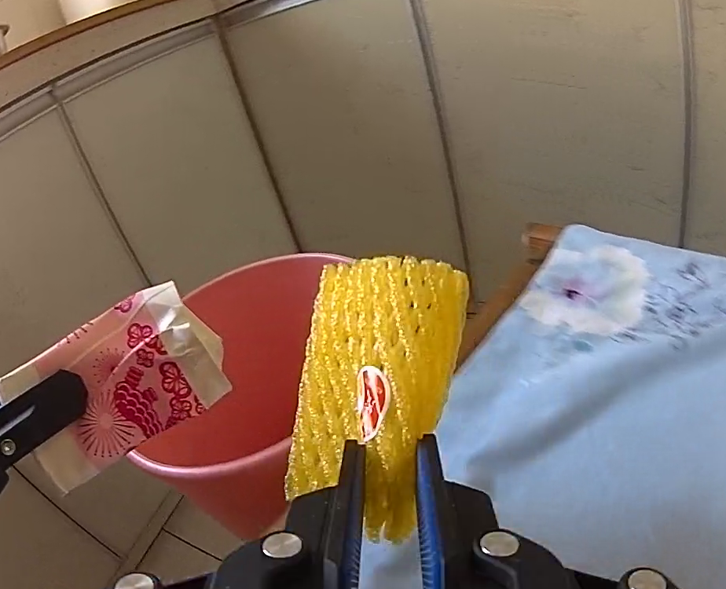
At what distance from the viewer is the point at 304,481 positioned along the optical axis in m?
0.130

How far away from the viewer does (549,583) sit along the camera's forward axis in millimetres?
60

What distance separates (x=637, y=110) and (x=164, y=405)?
2.315 feet

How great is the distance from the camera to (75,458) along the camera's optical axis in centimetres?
15.0

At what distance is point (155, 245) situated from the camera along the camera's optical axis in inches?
28.92

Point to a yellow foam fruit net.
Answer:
(379, 345)

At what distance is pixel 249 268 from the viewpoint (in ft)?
1.376

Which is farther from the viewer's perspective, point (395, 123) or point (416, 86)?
point (395, 123)

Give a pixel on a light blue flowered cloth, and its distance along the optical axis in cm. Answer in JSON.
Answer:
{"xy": [661, 407], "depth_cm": 20.9}

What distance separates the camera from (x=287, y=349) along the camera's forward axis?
0.452 metres

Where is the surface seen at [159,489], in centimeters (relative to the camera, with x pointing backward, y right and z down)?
(-74.4, -36.2, 33.4)

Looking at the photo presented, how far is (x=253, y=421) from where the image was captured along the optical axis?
1.487ft

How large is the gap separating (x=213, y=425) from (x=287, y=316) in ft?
0.397

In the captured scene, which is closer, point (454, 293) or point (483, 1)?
point (454, 293)

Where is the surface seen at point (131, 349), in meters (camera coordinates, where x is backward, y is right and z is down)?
(-0.166, -0.087, 0.020)

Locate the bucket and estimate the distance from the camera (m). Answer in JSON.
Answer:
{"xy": [261, 360], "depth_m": 0.448}

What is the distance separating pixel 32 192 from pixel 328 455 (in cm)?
62.8

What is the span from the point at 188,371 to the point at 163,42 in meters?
0.748

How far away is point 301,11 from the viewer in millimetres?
720

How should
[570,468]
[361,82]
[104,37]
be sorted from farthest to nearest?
[361,82] > [104,37] > [570,468]
